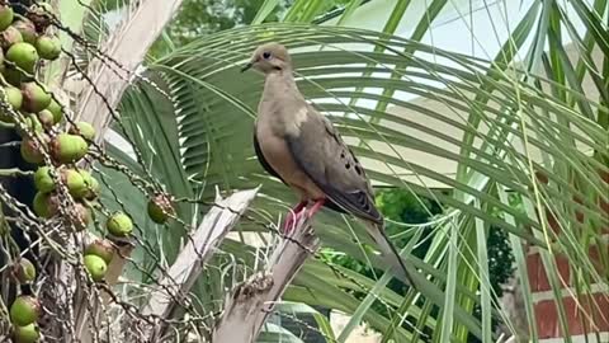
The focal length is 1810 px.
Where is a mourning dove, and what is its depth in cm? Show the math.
Location: (311, 153)
Opposite edges: (250, 61), (410, 282)
Span in pixels = √((410 − 250)² + (282 − 61)²) = 273 px
Actual span ≈ 27.5 cm
Depth = focal length × actual span ÷ span in pixels = 1810 × 27.5 ÷ 273 = 182.3 cm
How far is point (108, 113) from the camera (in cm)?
143.4
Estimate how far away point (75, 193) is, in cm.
125.0
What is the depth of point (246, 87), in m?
1.937
